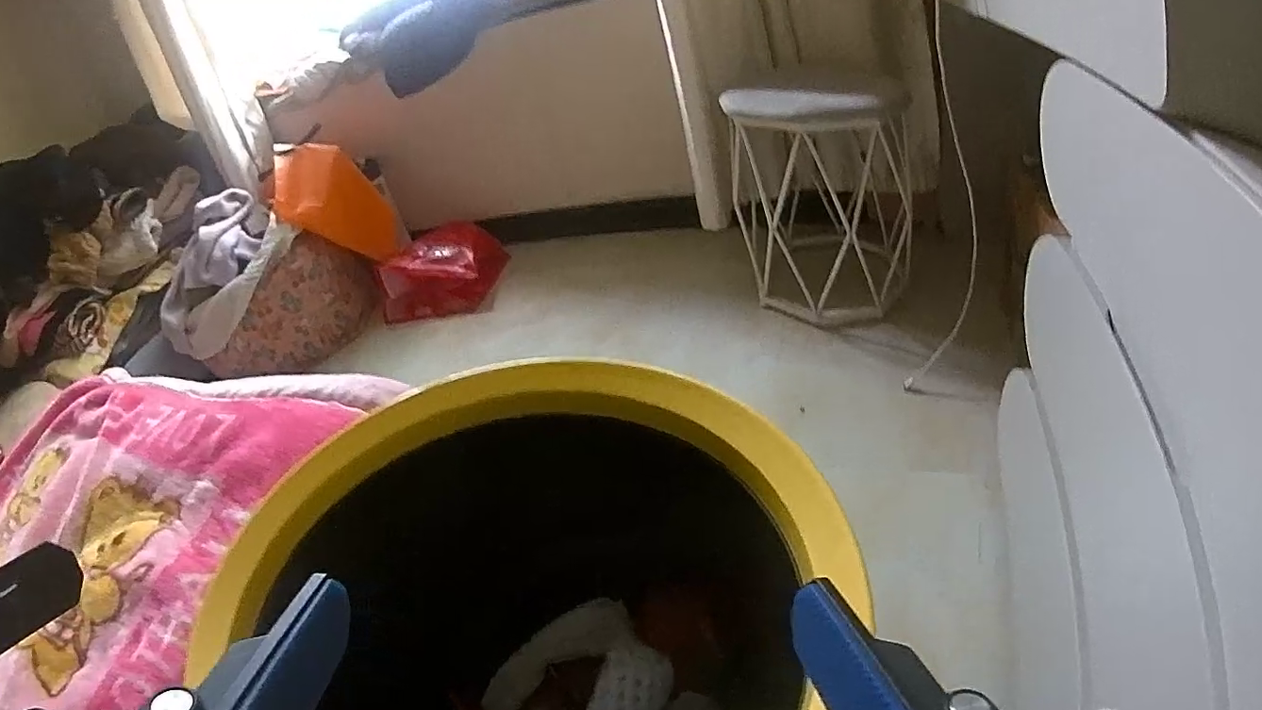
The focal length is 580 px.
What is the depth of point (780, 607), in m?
0.220
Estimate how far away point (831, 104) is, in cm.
72.9
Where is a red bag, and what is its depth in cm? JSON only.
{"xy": [440, 271], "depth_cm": 145.7}
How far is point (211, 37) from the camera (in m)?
1.275
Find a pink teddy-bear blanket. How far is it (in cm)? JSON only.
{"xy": [124, 487], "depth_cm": 39.7}
